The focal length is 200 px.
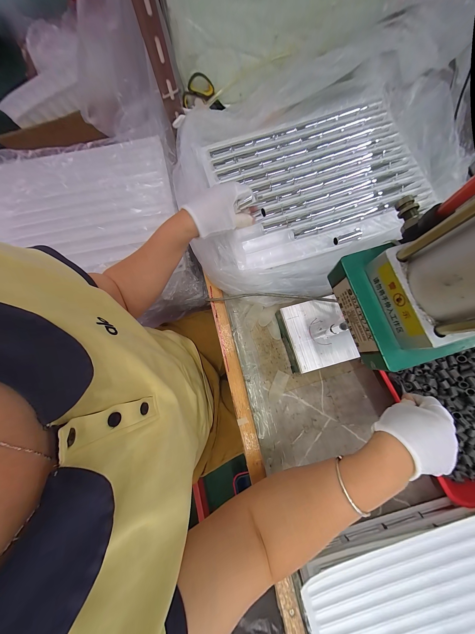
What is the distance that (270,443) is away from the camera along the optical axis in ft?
1.238

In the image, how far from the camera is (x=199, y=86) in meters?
0.413

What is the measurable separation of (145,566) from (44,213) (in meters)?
0.614

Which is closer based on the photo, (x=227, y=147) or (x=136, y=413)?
(x=136, y=413)

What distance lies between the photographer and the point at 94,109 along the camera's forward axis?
469mm

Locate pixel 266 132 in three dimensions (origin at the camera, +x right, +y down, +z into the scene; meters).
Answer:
(0.062, -0.398, 0.441)

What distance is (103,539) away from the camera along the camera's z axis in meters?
0.139

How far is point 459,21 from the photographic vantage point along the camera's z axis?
306 millimetres

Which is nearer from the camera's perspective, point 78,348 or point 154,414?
point 78,348

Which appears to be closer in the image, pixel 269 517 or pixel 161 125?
pixel 269 517

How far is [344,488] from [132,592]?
9.08 inches

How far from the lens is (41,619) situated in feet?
0.352

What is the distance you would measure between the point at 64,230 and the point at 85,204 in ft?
0.243

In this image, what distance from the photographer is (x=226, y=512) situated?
0.893ft

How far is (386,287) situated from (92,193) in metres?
0.585

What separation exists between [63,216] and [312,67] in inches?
23.29

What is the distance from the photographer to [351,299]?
0.177 metres

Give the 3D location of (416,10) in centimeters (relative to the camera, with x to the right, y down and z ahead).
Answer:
(27.7, -47.3, 31.6)

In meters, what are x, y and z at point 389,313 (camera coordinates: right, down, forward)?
(0.118, -0.003, 0.158)

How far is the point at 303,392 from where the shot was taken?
395 mm

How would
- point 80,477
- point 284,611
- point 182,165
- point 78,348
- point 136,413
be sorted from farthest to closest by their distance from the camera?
point 182,165 > point 284,611 > point 136,413 > point 78,348 > point 80,477

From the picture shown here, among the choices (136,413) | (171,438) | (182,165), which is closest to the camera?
(136,413)

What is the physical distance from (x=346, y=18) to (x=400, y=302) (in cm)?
55.7
